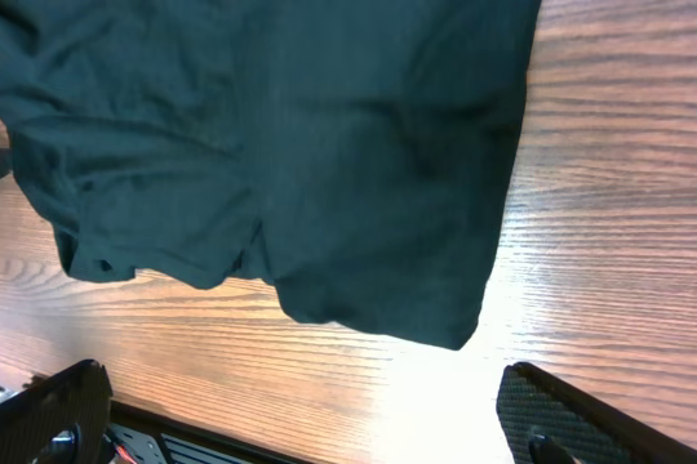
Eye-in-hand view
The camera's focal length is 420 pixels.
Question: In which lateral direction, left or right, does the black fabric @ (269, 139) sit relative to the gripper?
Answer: left

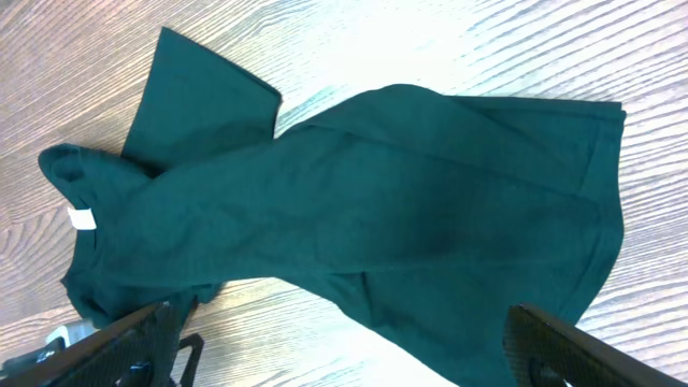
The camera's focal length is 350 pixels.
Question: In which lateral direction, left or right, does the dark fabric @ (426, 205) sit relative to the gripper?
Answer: right

